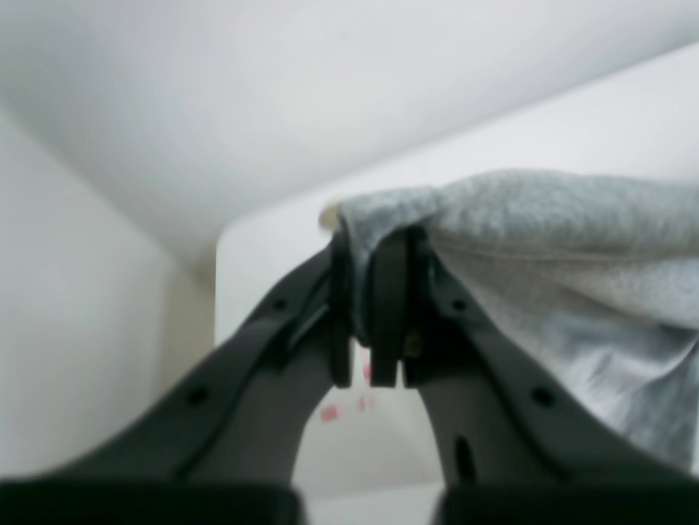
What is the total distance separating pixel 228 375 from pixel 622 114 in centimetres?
67.8

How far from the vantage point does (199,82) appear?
0.599 metres

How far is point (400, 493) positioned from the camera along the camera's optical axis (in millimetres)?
407

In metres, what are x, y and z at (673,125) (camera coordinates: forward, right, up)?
(0.509, 0.443, 0.187)

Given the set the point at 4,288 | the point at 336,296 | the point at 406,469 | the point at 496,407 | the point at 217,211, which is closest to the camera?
the point at 496,407

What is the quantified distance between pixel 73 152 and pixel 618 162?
0.835 meters

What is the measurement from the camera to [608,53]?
23.25 inches

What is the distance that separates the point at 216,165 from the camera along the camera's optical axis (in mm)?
722

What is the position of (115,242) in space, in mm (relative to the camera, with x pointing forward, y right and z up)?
(756, -429, 36)

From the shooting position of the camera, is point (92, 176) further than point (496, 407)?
Yes

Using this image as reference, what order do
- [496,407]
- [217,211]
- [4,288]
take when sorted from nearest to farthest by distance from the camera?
1. [496,407]
2. [4,288]
3. [217,211]

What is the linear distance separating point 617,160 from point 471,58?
0.257 meters

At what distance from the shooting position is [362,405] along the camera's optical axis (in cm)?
47.1

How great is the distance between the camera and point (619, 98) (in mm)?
566

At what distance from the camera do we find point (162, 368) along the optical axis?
2.589ft

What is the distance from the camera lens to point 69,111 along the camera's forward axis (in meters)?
0.622

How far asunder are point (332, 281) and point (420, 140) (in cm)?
65.3

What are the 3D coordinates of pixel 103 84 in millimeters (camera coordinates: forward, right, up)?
(594, -353, 256)

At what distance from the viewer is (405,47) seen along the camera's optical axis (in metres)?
0.570

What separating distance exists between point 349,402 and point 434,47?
50.6 cm

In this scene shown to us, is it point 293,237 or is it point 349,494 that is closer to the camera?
point 349,494

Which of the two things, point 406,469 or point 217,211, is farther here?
point 217,211

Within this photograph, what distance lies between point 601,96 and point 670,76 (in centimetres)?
9.7
